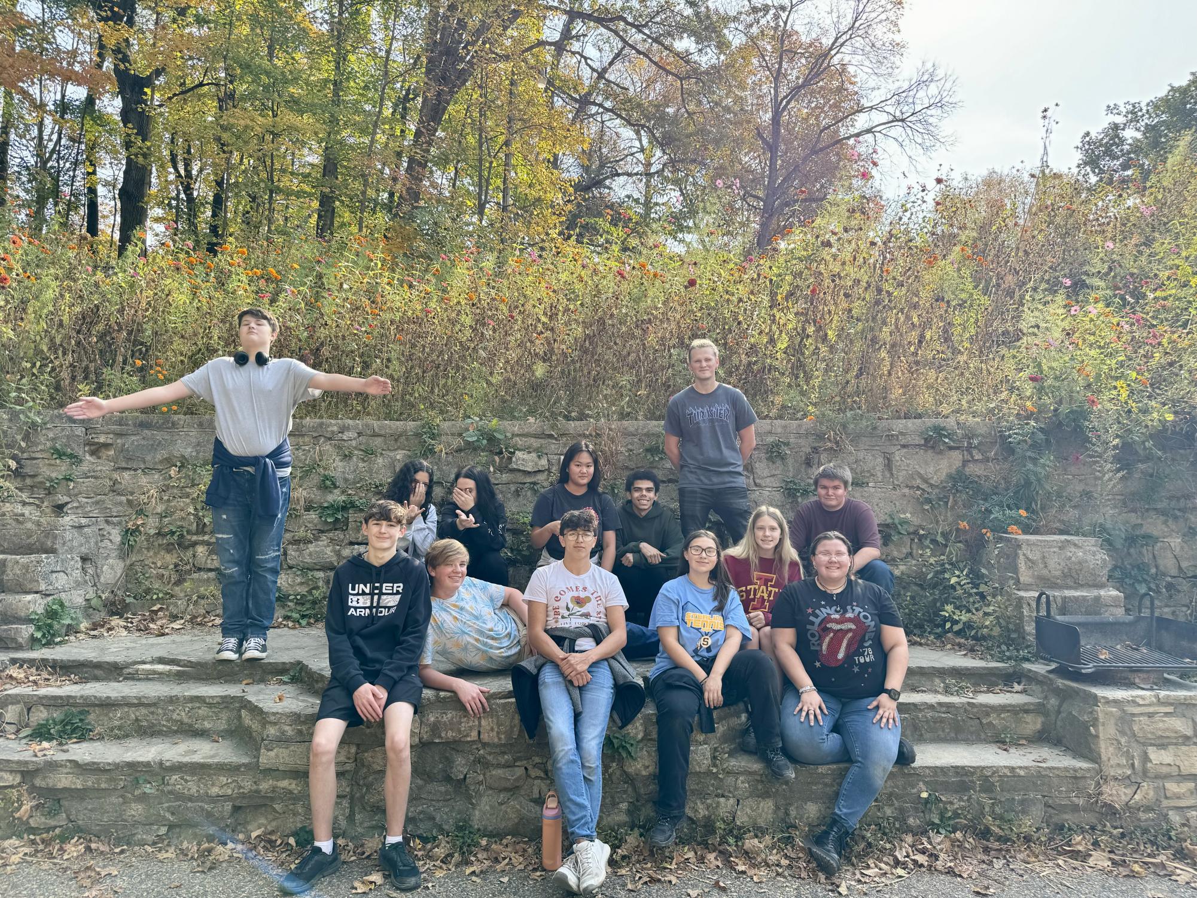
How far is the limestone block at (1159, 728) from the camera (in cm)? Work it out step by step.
Endpoints: (1131, 726), (1193, 729)
Real size ≈ 30.3 cm
Apparent size = √((1193 − 1131)² + (729 − 726)²) = 62 px
Focal length ≈ 710 px
Distance from the camera = focal length × real size ÷ apparent size = 710 × 30.3 ÷ 62 = 347.0 cm
